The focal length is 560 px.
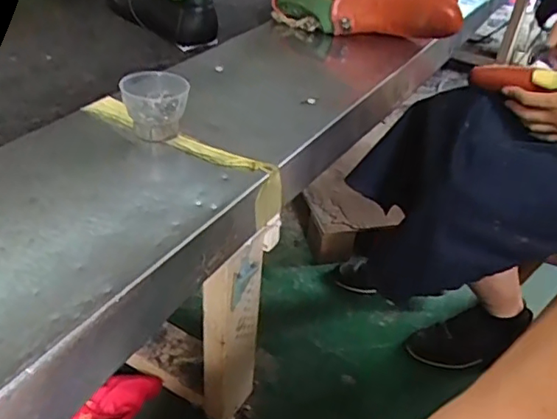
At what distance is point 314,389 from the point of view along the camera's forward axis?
1162 millimetres

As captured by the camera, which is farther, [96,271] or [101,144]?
[101,144]

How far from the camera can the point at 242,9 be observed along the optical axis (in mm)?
1055

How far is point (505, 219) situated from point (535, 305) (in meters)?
0.559

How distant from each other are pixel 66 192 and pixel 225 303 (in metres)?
0.416

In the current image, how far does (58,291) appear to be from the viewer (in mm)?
392

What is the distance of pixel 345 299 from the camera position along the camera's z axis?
52.68 inches

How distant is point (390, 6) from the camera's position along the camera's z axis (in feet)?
2.412

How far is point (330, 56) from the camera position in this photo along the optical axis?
0.813 m

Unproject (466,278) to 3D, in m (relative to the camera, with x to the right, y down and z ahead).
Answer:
(0.336, 0.123, 1.008)

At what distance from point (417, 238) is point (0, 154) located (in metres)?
0.674

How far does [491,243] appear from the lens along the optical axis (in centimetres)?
91.1

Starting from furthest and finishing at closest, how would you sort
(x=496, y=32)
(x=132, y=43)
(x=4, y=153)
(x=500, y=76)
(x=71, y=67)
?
(x=496, y=32), (x=500, y=76), (x=132, y=43), (x=71, y=67), (x=4, y=153)

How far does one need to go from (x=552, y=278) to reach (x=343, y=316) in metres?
0.479

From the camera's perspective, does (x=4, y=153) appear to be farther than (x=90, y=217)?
Yes

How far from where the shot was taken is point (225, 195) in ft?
1.599

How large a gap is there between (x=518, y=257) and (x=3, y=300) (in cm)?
79.3

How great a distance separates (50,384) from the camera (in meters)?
0.345

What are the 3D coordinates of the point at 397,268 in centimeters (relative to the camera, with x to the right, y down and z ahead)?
(22.6, 11.1, 107.1)

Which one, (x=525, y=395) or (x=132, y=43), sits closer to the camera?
(x=525, y=395)

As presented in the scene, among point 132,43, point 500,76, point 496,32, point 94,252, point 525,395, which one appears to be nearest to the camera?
point 525,395

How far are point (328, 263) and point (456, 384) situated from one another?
0.424m

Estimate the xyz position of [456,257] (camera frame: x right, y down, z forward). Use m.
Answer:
(0.303, 0.081, 0.963)
